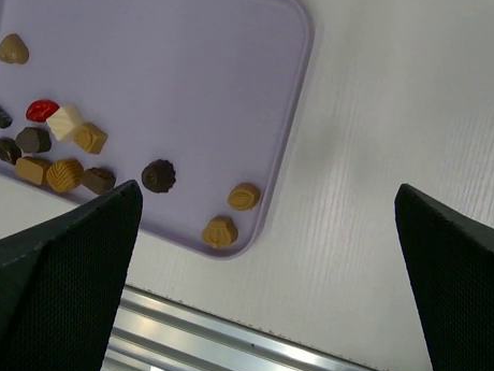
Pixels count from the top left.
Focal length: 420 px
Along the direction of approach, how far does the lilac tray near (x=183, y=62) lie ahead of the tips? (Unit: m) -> 0.196m
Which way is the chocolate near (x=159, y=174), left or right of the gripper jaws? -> Left
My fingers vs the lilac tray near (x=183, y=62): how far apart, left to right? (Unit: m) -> Left: 0.075m
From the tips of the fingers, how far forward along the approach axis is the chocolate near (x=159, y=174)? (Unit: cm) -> 12.1cm
